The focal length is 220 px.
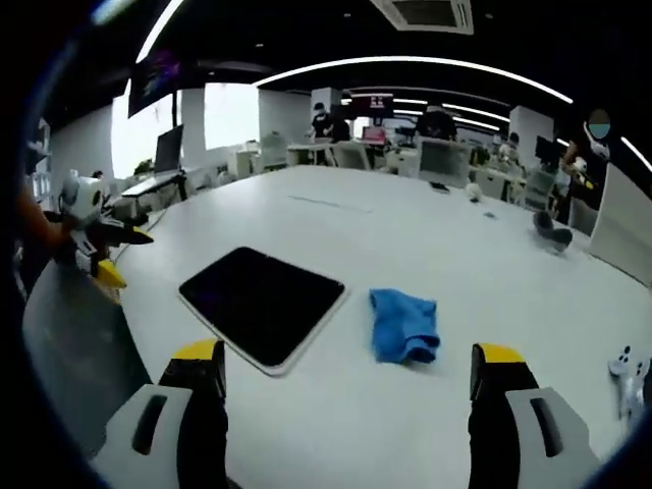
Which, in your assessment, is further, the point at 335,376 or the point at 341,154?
the point at 341,154

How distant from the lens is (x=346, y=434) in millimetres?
131

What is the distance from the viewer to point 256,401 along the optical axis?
152mm

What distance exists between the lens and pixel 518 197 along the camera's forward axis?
1.84m

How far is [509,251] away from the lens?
1.318ft

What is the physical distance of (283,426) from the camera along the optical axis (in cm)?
13.4

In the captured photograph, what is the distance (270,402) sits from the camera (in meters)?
0.15

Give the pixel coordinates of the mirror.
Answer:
[263, 303]

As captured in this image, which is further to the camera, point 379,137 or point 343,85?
point 343,85

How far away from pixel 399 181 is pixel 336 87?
6.27 m

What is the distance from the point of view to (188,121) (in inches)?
134.21

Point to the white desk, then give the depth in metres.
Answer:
[480,265], 0.352 metres

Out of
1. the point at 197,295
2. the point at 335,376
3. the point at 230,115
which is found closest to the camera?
the point at 335,376

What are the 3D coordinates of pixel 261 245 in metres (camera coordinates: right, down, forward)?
(-0.154, -0.009, 0.406)

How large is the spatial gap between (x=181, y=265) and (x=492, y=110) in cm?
715.8

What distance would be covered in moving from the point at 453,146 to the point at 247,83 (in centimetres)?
570.6

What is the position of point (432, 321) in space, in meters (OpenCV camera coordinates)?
(0.112, 0.086, 0.232)

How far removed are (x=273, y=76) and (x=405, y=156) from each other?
14.289ft

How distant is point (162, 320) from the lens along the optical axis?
0.706 feet
